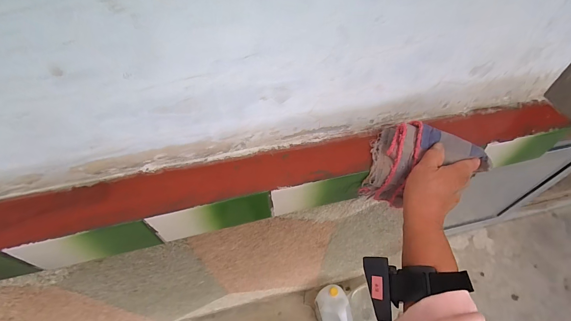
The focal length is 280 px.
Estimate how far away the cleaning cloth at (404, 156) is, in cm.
39.3
